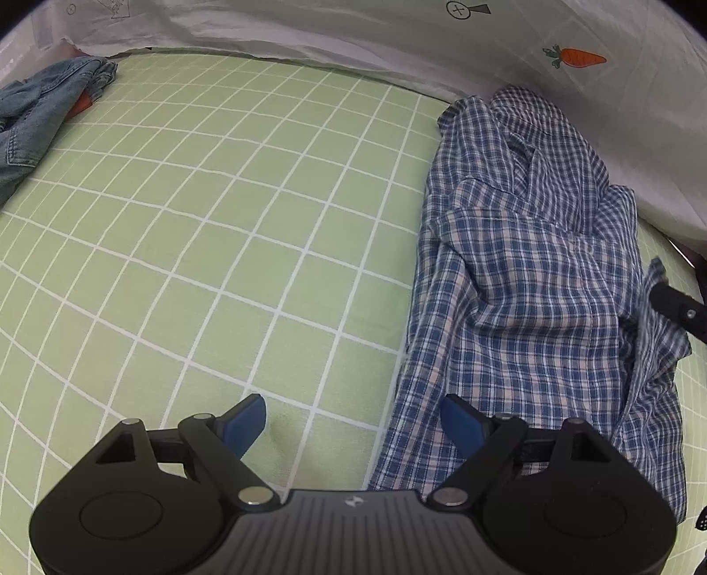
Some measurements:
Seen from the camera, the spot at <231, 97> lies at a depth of 27 cm.
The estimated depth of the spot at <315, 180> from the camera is 24 cm.
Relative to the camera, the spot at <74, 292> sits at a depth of 17 cm.
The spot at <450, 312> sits 16 cm from the camera.
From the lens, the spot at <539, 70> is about 25 cm away.
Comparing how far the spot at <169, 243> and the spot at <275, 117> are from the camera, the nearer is the spot at <169, 243>.
